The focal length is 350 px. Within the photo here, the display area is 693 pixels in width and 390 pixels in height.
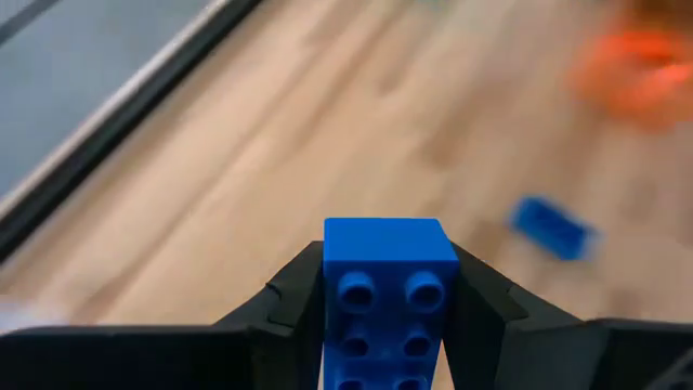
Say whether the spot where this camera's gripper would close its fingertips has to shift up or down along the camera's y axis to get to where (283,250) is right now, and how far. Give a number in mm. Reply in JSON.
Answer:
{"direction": "down", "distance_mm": 27}

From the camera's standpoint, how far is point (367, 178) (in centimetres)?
34.0

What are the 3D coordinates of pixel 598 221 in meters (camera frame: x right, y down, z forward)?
(0.248, 0.023, 0.346)

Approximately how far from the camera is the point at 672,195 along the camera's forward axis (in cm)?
36.3

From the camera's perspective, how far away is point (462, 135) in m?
0.365

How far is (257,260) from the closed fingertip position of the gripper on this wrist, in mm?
218

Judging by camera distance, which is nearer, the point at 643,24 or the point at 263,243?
the point at 263,243

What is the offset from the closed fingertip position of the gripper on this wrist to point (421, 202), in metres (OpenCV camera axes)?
(0.060, -0.015, 0.227)

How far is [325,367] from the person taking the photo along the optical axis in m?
0.096

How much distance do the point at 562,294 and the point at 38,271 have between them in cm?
45.4

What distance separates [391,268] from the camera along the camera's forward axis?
8.4 centimetres

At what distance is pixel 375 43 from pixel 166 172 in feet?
0.849

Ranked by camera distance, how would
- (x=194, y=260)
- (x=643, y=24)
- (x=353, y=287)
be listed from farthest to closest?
(x=643, y=24) > (x=194, y=260) > (x=353, y=287)

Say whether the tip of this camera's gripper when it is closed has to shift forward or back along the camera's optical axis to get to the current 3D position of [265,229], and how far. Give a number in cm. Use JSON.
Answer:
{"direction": "forward", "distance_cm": 20.5}

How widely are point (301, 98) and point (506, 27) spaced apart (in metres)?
0.266

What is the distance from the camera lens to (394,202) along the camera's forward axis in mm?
334

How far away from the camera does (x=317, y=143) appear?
1.140 feet

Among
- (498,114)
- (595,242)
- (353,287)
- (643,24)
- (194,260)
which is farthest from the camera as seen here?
(643,24)

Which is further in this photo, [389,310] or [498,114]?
[498,114]

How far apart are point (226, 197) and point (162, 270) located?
0.265 ft

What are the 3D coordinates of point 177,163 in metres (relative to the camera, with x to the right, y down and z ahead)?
(-0.161, -0.033, 0.326)

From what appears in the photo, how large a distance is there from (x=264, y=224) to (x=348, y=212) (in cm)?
7.6

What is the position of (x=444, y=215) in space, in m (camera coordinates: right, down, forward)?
(0.091, 0.016, 0.334)

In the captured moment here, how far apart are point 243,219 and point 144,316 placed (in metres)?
0.110

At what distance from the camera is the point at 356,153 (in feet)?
1.140

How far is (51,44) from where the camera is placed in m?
1.347
